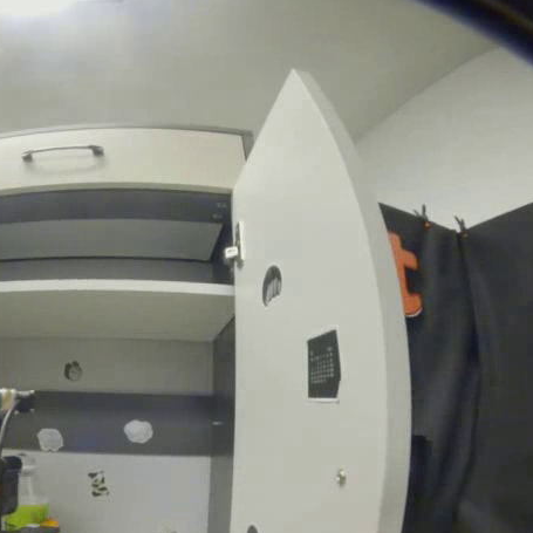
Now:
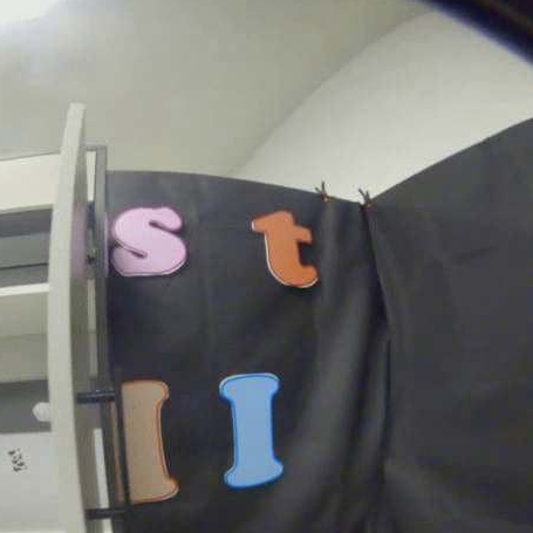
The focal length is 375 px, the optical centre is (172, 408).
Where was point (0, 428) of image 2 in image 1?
[81, 445]
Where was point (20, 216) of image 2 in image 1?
[143, 193]
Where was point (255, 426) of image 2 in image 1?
hidden
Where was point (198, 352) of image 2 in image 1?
hidden
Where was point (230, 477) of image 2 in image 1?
hidden
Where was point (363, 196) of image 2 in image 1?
[459, 225]
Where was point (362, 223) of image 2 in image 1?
[459, 254]
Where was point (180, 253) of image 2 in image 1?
hidden
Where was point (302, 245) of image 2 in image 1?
[408, 271]
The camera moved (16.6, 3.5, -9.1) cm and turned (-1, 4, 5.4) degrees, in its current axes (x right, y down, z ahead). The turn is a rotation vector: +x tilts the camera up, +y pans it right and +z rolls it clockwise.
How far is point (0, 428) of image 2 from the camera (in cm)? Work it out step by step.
Match in image 1: (81, 445)
Lens distortion: too large to triangulate
Estimated depth ≈ 74.5 cm
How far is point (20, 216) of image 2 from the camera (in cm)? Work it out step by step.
Match in image 1: (143, 193)
Lens distortion: too large to triangulate
Estimated depth ≈ 50.5 cm
